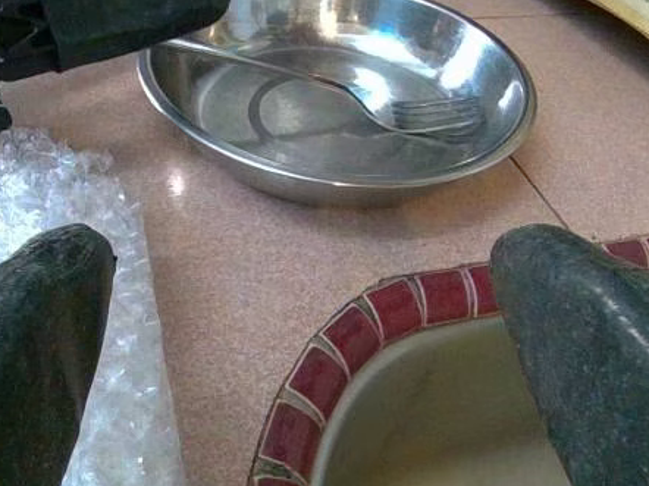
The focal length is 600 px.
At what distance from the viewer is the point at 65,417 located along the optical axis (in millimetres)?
74

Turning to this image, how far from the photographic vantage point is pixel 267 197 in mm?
228

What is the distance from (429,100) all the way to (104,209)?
0.579ft

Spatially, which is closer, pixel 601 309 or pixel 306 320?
pixel 601 309

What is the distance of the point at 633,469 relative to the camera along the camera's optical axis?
0.068 metres

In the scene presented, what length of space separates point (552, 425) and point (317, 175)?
12.4 cm

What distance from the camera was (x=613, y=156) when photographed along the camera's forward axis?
0.270 m

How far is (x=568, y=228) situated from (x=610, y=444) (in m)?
0.177

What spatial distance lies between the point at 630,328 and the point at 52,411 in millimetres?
70

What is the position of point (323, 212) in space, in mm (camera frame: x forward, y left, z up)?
(225, 1, 12)

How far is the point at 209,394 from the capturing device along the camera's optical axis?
166 millimetres

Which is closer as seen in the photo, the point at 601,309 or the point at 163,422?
the point at 601,309

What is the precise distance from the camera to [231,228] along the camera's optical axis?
0.214 metres

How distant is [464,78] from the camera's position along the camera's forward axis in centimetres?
27.6

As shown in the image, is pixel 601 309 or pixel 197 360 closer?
pixel 601 309

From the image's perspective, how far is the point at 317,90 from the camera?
27.9 cm

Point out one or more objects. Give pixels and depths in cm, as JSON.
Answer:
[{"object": "steel fork", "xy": [366, 102], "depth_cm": 27.7}]

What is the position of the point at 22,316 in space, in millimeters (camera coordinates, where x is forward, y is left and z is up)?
(66, 36, -9)
